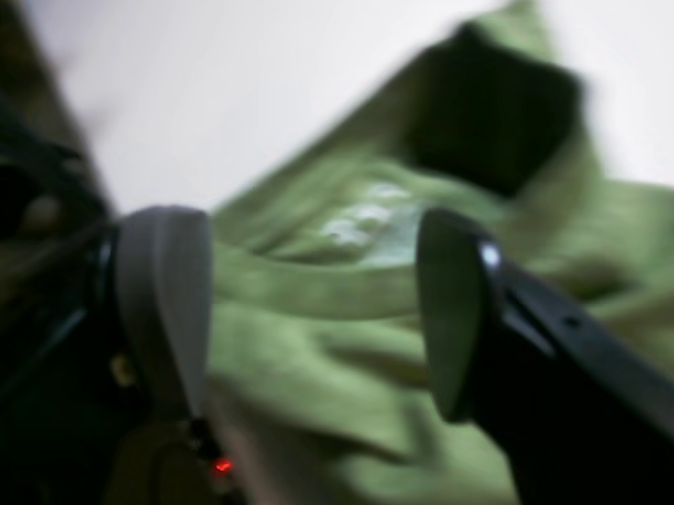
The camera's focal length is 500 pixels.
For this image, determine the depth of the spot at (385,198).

206 millimetres

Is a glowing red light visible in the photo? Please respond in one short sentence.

Yes, a glowing red light is visible.

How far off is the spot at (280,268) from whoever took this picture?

195 millimetres

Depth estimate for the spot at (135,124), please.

291 millimetres

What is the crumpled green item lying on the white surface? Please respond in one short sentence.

It is a piece of cloth that appears to be a garment.

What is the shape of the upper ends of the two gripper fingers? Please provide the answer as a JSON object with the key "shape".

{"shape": "rounded"}

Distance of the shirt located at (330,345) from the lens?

179 millimetres

